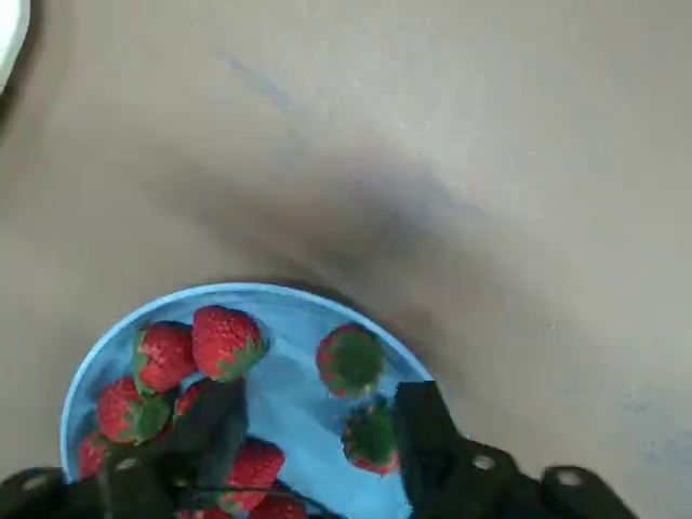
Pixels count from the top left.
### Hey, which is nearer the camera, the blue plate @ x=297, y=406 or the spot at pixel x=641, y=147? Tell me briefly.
It looks like the spot at pixel x=641, y=147 is nearer.

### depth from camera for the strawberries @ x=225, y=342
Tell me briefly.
Roughly 7.2 inches from the viewpoint.

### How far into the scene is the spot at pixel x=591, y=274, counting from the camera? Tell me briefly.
Maybe 7.7 inches.

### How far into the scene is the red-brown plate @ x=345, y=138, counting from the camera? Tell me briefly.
I can't answer that: there isn't a red-brown plate in the photo.

